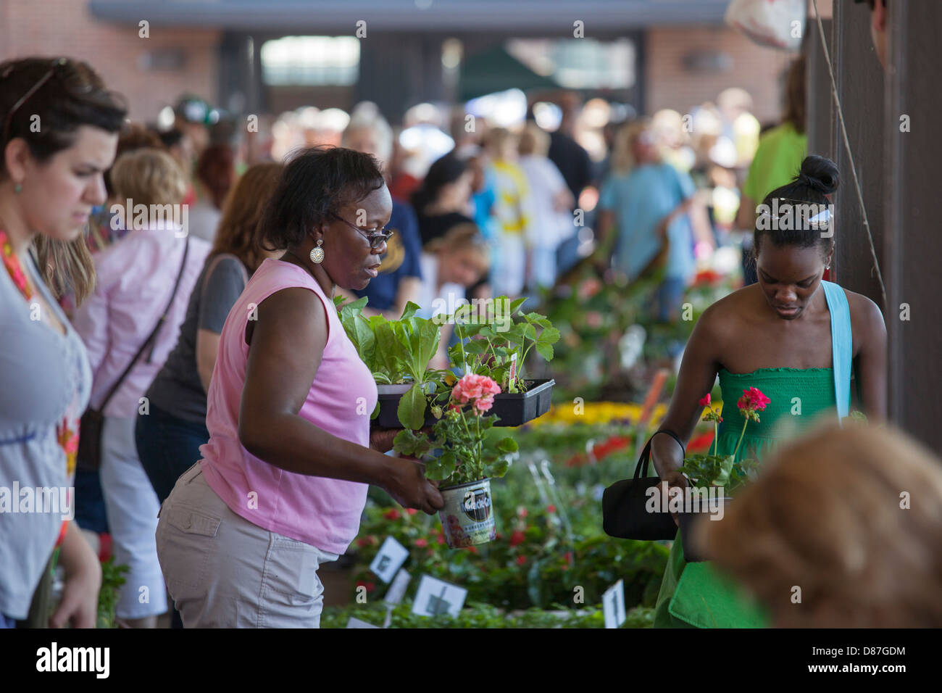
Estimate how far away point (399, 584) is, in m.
4.293
